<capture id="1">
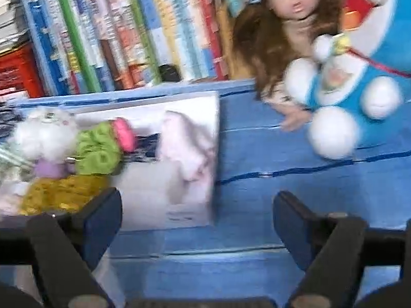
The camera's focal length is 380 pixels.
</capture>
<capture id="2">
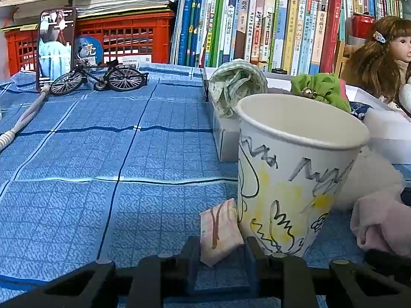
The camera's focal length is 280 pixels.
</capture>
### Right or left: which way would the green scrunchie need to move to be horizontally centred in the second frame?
left

